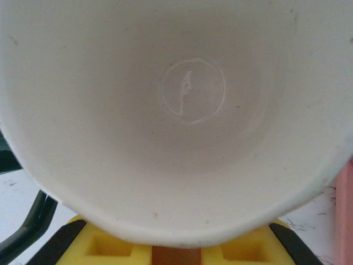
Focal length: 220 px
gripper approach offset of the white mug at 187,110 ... 2.1 inches
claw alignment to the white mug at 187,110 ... 0.2 inches to the right, 0.7 inches up
